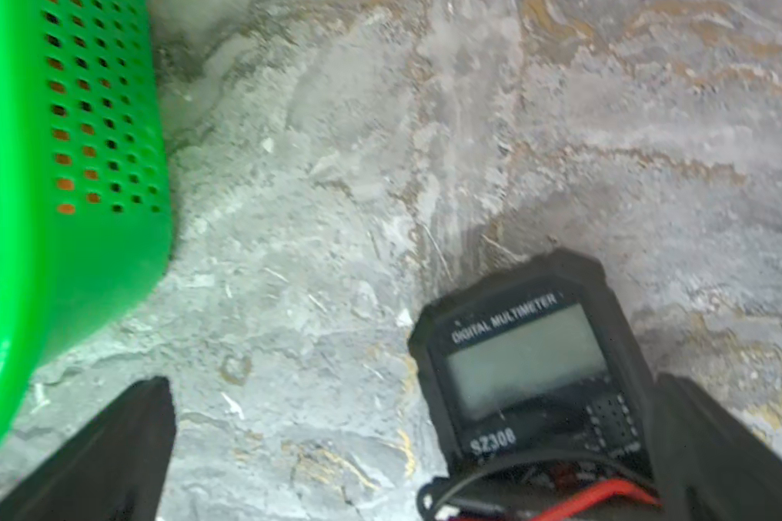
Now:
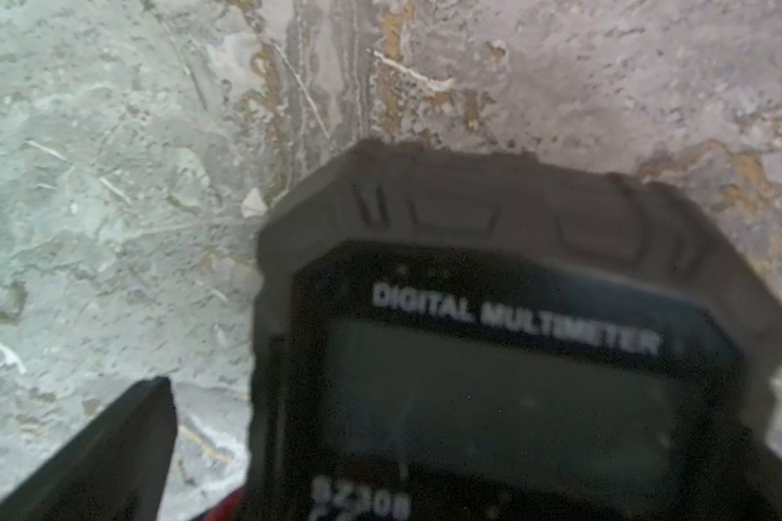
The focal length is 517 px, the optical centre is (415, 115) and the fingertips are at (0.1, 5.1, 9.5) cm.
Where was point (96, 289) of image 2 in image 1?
[298, 366]
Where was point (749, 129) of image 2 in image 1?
[695, 299]
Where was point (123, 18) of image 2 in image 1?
[332, 201]
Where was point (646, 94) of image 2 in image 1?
[638, 273]
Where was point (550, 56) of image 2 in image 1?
[583, 247]
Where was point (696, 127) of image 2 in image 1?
[666, 295]
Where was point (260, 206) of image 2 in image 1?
[408, 320]
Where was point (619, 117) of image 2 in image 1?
[623, 285]
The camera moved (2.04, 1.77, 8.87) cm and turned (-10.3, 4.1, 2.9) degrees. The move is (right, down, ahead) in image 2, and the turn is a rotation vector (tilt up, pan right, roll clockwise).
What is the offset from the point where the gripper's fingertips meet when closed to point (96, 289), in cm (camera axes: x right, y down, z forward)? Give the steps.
In image 1: (298, 366)
Lens distortion: small
Without the rotation = (298, 366) rotated by (10.3, -4.1, -2.9) degrees = (278, 269)
Parallax in x = 278 − 96 = 182 px
Pixels from centre = 278 − 415 = -137 px
Depth = (focal length × move right − pixels from centre × move ahead) / parallax = (517 × 2.04 − (-137) × 8.87) / 182 = (1054.68 − (-1215.19)) / 182 = 2269.87 / 182 = 12.5 cm
Right of the camera ≈ -7.7 cm
Down from the camera ≈ 3.9 cm
From the fingertips = (right, down, depth) − fingertips = (-7.7, 3.9, 12.5) − (0.1, 5.1, 9.5) = (-7.8, -1.2, 3.0) cm
Would closing now pinch that exact spot? no
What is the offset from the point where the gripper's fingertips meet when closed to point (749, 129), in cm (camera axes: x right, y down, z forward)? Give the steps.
In image 1: (695, 299)
Lens distortion: small
Without the rotation = (695, 299) rotated by (10.3, -4.1, -2.9) degrees = (644, 183)
Parallax in x = 644 − 749 = -105 px
Pixels from centre = 644 − 415 = 229 px
Depth = (focal length × move right − pixels from centre × move ahead) / parallax = (517 × 2.04 − 229 × 8.87) / (-105) = (1054.68 − 2031.23) / (-105) = -976.55 / (-105) = 9.3 cm
Right of the camera = (x − centre x) × depth / focal length = (749 − 415) × 9.3 / 517 = 6.0 cm
Down from the camera = (y − centre y) × depth / focal length = (129 − 115) × 9.3 / 517 = 0.3 cm
From the fingertips = (right, down, depth) − fingertips = (6.0, 0.3, 9.3) − (0.1, 5.1, 9.5) = (5.9, -4.8, -0.2) cm
Would closing now pinch that exact spot? no
